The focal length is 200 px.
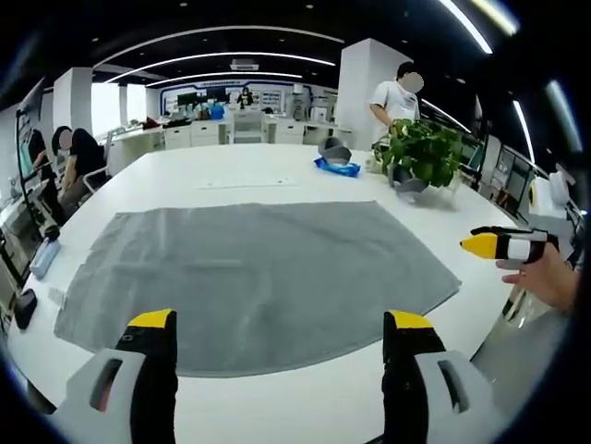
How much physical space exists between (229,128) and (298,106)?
1.420 m

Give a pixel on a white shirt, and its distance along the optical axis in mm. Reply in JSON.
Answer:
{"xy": [396, 97], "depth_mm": 1162}

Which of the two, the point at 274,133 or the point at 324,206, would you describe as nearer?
the point at 324,206

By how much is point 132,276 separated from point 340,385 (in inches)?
12.54

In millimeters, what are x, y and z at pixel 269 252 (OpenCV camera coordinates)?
(-33, 44, 310)

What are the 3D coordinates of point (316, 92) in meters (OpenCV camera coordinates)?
(0.893, -4.481, 5.483)

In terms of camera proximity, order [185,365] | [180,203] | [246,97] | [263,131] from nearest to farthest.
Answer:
1. [185,365]
2. [180,203]
3. [263,131]
4. [246,97]

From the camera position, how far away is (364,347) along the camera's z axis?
0.184m

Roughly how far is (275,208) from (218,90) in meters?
6.393

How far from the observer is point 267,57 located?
14.085 ft

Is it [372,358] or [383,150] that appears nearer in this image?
[372,358]

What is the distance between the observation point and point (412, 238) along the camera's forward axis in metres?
0.383

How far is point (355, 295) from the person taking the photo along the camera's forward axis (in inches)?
9.84

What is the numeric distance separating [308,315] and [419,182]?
54.5 cm

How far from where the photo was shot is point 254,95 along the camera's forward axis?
17.583ft

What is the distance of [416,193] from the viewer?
0.546m

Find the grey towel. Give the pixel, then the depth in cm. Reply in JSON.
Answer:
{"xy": [254, 277], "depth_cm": 26.4}

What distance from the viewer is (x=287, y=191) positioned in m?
0.511

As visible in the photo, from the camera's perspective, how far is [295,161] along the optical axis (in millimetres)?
771

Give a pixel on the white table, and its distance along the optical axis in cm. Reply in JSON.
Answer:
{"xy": [268, 167], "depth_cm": 67.2}
